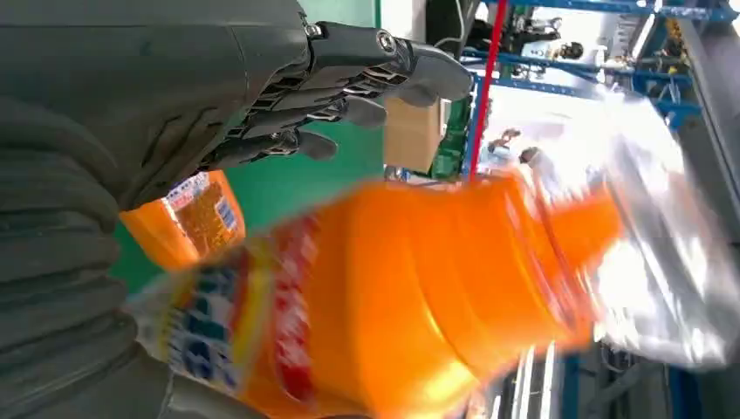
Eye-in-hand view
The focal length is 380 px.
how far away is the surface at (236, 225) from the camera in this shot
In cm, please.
35.4 centimetres

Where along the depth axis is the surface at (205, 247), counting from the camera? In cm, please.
31.7 centimetres

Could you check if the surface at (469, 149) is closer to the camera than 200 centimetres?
no

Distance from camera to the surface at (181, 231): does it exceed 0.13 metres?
yes

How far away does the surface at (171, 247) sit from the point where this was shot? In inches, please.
11.6 inches

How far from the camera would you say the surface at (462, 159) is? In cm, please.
280.0 centimetres

